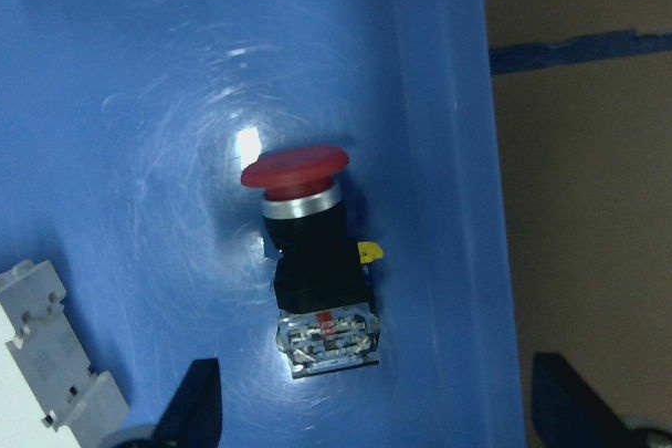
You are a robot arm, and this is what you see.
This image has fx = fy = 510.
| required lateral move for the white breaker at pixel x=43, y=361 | Left. |
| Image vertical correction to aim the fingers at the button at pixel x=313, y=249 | Up. |
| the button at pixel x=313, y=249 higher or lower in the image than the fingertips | Higher. |
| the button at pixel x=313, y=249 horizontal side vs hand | Left. |
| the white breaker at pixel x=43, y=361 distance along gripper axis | 1.1 inches. |
